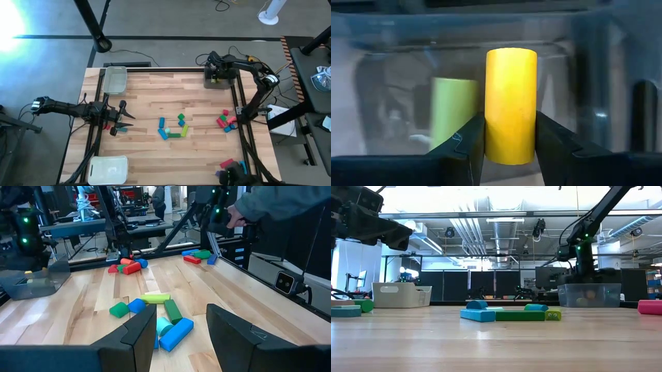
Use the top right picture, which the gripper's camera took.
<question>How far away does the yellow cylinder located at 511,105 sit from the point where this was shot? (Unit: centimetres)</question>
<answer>approx. 8.6 cm</answer>
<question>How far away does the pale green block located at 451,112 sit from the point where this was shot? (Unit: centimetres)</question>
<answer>approx. 11.1 cm</answer>
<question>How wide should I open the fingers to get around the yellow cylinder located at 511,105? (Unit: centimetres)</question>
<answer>approx. 2.8 cm</answer>
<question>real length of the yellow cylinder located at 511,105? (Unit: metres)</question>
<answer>approx. 0.060 m</answer>
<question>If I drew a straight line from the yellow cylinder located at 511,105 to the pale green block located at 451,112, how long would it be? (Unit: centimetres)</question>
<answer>approx. 4.5 cm</answer>
